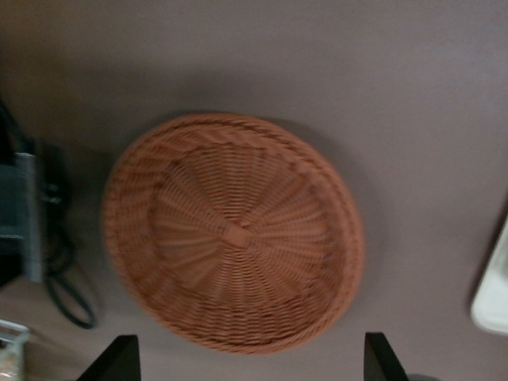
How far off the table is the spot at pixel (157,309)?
5.0 cm
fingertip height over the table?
28.9 cm
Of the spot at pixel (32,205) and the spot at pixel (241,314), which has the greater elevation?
the spot at pixel (32,205)
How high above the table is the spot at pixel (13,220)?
5.3 cm
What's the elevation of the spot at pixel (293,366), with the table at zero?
0.0 cm
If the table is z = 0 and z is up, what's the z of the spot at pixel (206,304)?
2.0 cm
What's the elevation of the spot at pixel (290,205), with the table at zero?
1.7 cm
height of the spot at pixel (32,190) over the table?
7.7 cm
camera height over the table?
41.7 cm
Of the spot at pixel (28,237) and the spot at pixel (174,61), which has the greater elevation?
the spot at pixel (28,237)
